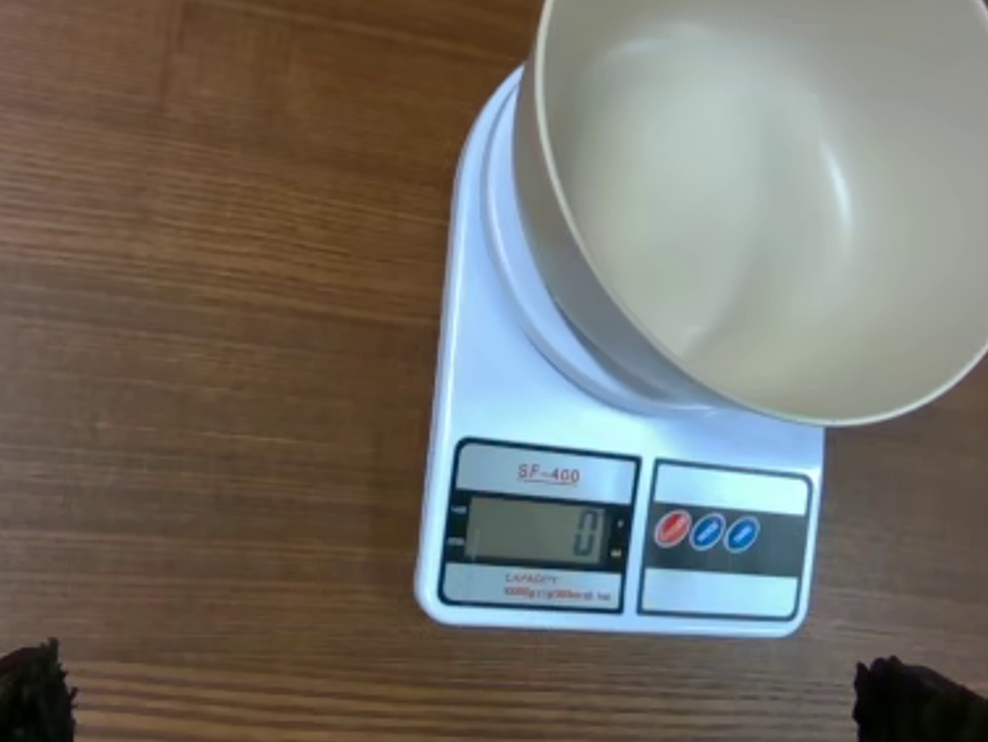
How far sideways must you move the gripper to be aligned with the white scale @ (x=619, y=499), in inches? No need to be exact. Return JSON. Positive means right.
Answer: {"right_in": 2}
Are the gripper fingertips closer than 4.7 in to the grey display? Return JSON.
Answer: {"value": false}
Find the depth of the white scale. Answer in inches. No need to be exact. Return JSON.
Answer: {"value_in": 12}
